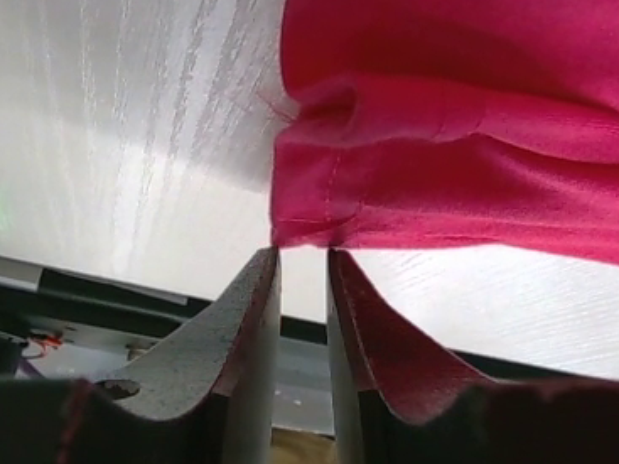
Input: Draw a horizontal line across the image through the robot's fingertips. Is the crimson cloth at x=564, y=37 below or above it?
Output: In the image, the crimson cloth at x=564, y=37 is above the robot's fingertips.
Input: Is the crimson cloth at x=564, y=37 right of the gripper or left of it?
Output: Right, I think.
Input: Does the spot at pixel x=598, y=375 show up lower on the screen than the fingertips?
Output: Yes.
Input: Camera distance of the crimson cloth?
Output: It's roughly 86 mm from the lens.
